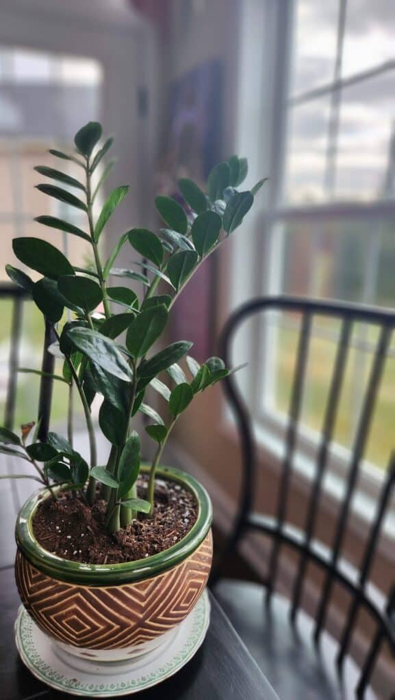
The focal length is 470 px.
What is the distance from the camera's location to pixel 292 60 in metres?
1.45

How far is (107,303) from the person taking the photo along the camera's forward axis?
41cm

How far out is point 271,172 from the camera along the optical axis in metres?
1.58

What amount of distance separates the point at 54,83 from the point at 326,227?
1.23m

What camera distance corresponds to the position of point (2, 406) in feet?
6.67

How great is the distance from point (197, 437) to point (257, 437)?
50 centimetres

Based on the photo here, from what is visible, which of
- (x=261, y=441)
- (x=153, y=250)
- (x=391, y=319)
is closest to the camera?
(x=153, y=250)

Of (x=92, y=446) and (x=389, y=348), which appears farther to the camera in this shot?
(x=389, y=348)

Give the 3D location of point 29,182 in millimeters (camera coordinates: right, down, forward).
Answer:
(-664, -665, 1869)

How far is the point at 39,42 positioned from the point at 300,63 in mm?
1006

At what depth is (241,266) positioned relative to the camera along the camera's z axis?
1.70 m

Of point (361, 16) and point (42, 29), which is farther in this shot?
point (42, 29)

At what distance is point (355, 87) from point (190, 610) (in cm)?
130

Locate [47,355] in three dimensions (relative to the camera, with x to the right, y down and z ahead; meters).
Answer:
(-0.24, 0.01, 0.75)

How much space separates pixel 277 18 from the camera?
4.80 ft

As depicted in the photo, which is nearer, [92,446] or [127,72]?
[92,446]

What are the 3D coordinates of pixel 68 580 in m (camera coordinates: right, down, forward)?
(-0.10, 0.18, 0.37)

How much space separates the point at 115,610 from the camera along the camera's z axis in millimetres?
372

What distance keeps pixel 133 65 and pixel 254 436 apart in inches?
62.6

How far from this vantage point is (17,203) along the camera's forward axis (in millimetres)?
1897

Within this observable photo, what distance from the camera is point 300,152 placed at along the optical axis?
1.48 metres

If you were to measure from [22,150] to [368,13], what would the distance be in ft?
4.28

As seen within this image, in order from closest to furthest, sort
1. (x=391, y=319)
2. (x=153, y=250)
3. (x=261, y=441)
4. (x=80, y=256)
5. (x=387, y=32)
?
(x=153, y=250), (x=80, y=256), (x=391, y=319), (x=387, y=32), (x=261, y=441)
